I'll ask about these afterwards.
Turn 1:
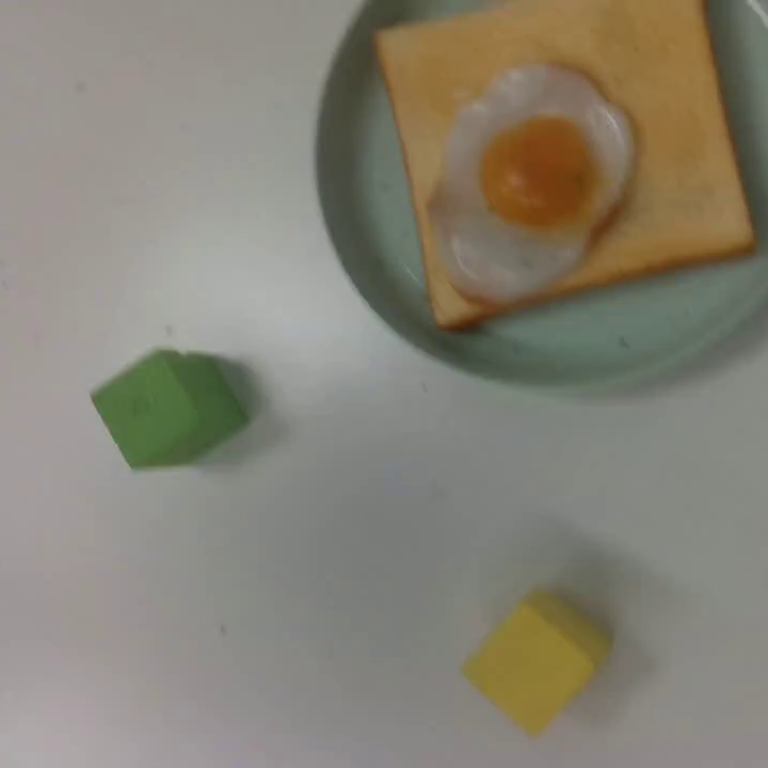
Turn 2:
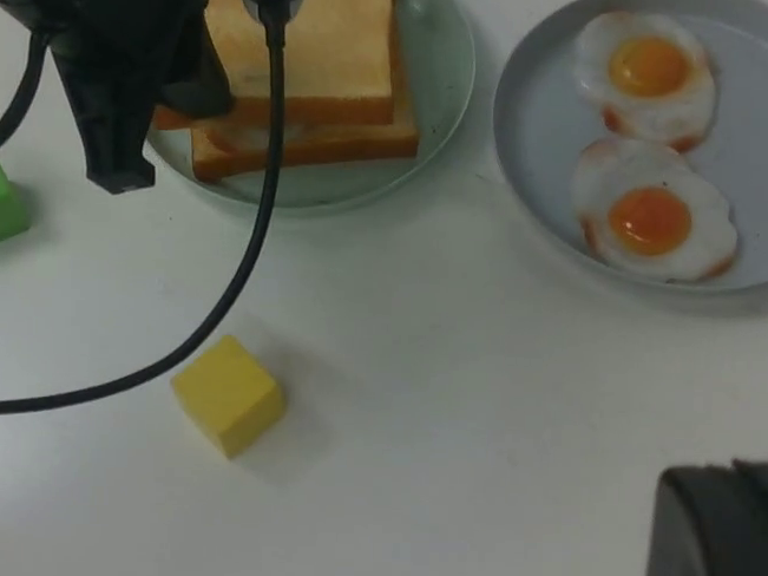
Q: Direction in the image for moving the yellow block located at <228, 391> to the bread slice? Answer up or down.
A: Up.
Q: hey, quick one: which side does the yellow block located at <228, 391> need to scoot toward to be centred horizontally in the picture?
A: Right.
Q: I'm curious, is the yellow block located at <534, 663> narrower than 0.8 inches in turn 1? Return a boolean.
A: False
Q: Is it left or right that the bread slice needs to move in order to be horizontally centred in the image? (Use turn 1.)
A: Left.
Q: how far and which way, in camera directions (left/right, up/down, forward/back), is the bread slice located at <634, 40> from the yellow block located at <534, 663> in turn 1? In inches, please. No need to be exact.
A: Right by 1 inch / up by 8 inches / back by 0 inches.
